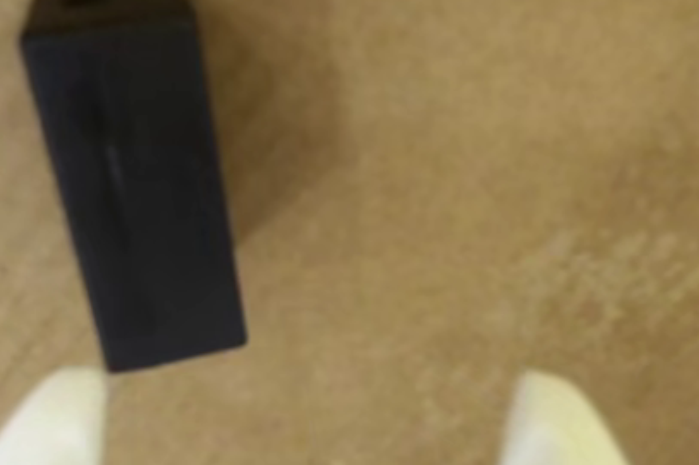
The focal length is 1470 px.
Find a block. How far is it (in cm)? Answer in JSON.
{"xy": [134, 169], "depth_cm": 14.7}
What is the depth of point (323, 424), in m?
0.197
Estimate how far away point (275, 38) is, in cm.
16.9
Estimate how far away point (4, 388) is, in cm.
18.5
